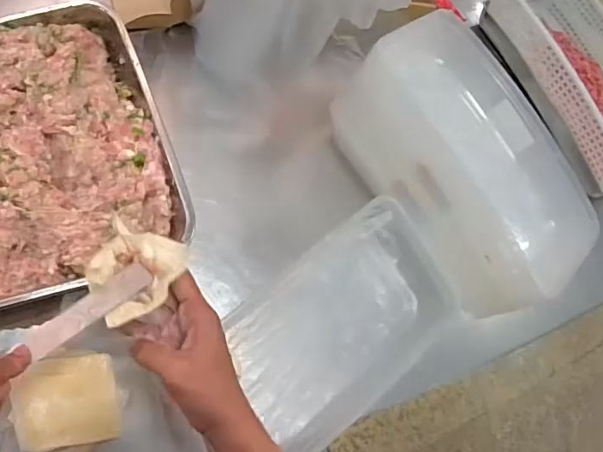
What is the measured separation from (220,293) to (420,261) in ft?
0.820

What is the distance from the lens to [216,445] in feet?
1.191

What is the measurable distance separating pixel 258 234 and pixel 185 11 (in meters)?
0.300

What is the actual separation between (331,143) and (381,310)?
0.222 metres

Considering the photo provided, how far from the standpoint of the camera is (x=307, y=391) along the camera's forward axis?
0.566m

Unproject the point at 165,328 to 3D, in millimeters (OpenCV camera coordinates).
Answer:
(-110, 83, 411)

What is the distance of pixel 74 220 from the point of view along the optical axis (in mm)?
463

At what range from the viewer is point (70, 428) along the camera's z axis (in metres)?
0.410

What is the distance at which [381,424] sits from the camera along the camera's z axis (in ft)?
5.157

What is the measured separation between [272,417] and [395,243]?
25.5cm

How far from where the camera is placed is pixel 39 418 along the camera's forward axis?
403 mm

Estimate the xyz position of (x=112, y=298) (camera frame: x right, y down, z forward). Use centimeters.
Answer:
(-13.0, 5.0, 34.3)

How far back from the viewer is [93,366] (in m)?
0.434

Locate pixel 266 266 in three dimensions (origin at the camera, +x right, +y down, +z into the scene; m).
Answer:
(-0.041, 0.047, 0.610)

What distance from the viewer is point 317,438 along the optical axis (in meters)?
0.548

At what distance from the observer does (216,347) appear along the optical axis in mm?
378
